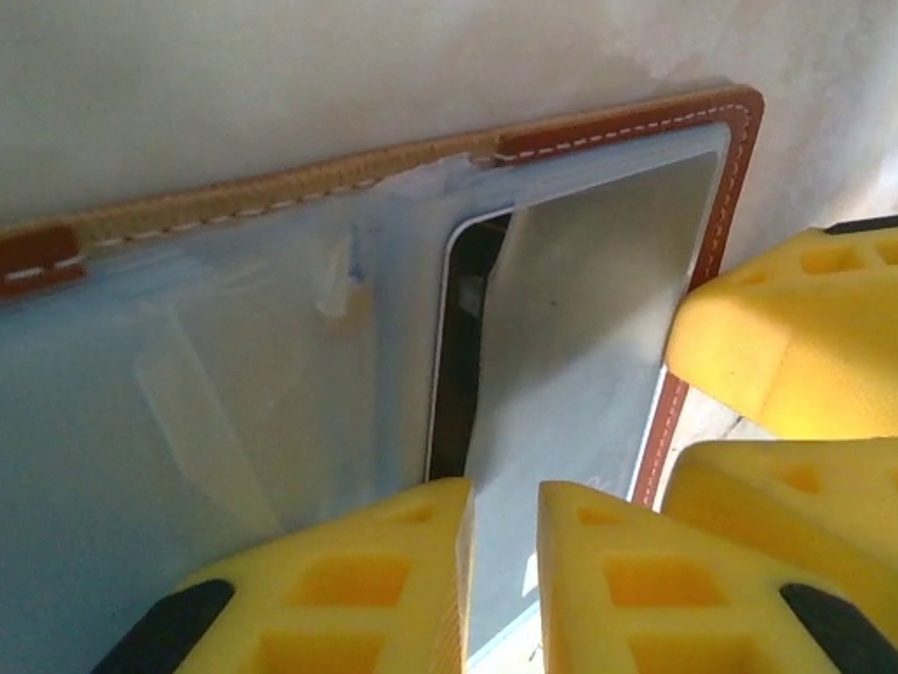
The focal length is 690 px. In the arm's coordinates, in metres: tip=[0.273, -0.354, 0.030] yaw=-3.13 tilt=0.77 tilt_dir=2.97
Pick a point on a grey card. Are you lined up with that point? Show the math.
Grey card: at (564, 310)
Where the gripper would land if it went straight down: (473, 483)
Offset right in the picture ≈ 0.018 m
Offset up in the picture ≈ 0.021 m
Picture right, in the arm's axes = (cos(yaw), sin(yaw)) = (cos(-3.13), sin(-3.13)) = (-1.000, -0.012)
Picture up, in the arm's axes = (-sin(yaw), cos(yaw)) = (0.012, -1.000)
Move = offset right × picture right + offset up × picture up = 0.018 × (-1.000, -0.012) + 0.021 × (0.012, -1.000) = (-0.018, -0.021) m
Target = tip + move = (0.273, -0.354) + (-0.018, -0.021) = (0.255, -0.375) m
Length of the move = √((-0.018)² + (-0.021)²) = 0.028 m
Lined up (within 0.02 m)? 0.028 ≥ 0.02, so no
